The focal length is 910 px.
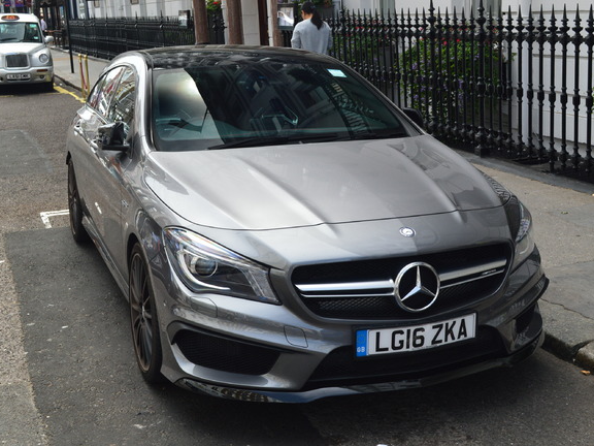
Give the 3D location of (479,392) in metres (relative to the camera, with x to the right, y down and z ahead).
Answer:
(0.87, 0.81, 4.34)

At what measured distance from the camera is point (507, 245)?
405 centimetres

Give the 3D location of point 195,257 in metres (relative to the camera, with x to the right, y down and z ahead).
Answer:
(-0.43, 0.15, 3.85)

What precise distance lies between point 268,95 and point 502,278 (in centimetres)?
192

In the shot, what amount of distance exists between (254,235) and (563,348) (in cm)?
189

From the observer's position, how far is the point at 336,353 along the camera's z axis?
3722 millimetres

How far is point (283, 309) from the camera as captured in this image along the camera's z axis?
145 inches

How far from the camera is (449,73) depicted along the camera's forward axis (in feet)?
34.2

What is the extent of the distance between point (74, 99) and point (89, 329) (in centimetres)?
1676

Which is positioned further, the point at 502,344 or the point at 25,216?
the point at 25,216

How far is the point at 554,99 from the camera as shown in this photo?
29.0 feet

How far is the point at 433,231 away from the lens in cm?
391

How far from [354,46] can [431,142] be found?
7697 mm

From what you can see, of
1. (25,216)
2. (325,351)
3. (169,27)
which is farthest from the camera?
(169,27)

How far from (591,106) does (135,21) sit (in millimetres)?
21853

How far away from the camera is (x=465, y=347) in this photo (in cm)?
395

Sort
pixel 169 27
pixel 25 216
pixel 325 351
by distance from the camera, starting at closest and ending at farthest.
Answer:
pixel 325 351 < pixel 25 216 < pixel 169 27

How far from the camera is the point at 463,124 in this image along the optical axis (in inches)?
412

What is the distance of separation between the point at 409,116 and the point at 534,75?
242 inches

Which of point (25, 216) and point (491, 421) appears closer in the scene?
point (491, 421)

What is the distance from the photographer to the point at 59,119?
17355 mm

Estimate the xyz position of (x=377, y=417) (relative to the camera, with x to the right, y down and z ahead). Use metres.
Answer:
(0.37, 0.88, 4.11)

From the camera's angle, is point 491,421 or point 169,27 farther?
point 169,27
